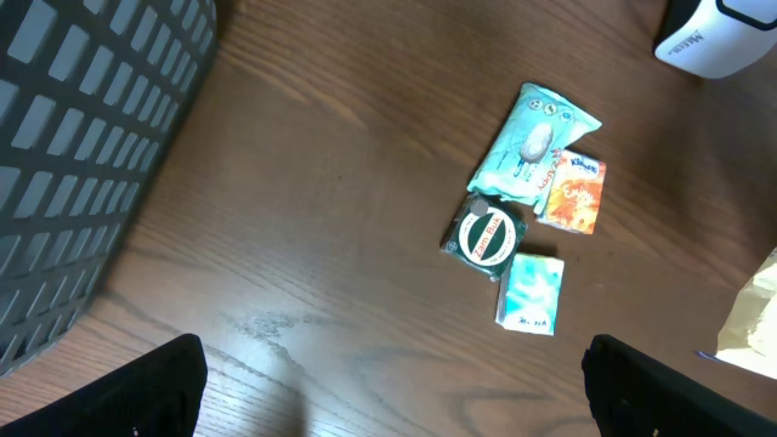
You're looking through the wrist camera. How would you move to aim straight at the grey basket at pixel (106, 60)? (in cm) No need to be exact. Count left and up as positive.
Answer: [16, 6]
How far is the green packet at pixel (483, 236) displaced sideways from the gripper fingers? (in cm) No need to be exact. Positive means left.
Answer: -9
Camera view: the snack bag at pixel (571, 213) left or right of the gripper?
Answer: right
